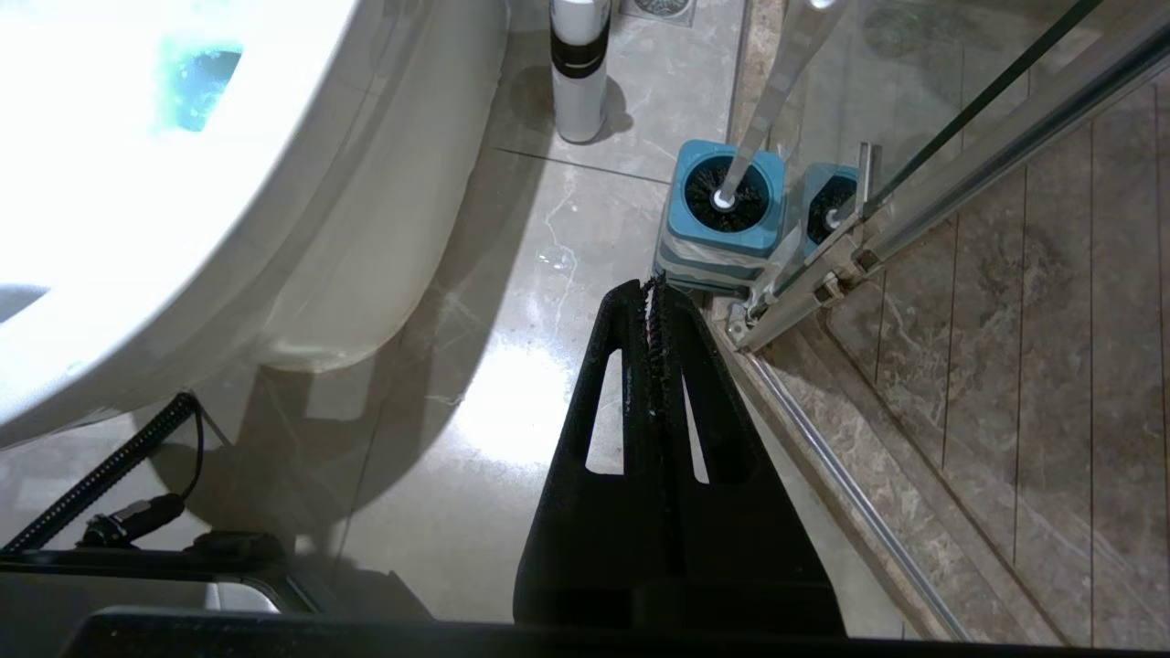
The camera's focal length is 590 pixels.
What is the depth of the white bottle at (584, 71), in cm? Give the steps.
True span: about 5.6 cm
Edges: (552, 71), (605, 71)
Span in the image = 605 - 552 = 53 px
Depth = focal length * true span / span in the image = 590 * 5.6 / 53 = 62.3 cm
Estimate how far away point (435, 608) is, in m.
0.614
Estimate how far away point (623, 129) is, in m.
0.754
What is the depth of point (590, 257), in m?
0.712
